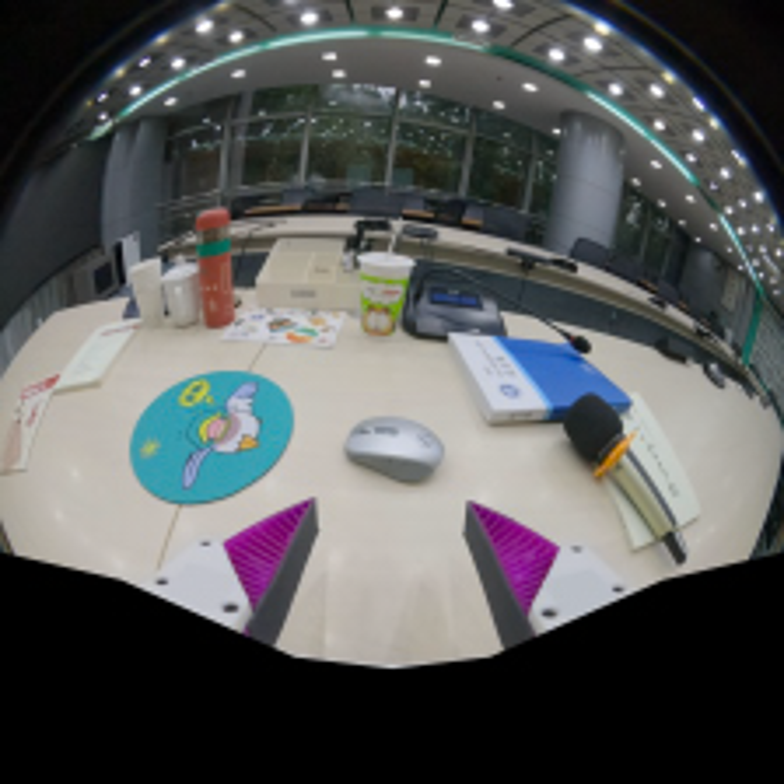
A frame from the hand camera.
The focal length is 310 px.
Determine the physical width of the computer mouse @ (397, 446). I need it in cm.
about 5.9 centimeters
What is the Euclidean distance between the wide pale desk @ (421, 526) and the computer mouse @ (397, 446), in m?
about 0.079 meters
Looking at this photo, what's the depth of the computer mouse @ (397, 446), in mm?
about 288 millimeters
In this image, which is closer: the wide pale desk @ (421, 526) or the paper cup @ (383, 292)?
the wide pale desk
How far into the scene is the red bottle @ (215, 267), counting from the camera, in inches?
about 17.3 inches
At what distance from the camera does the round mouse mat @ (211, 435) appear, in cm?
about 30.1 centimeters
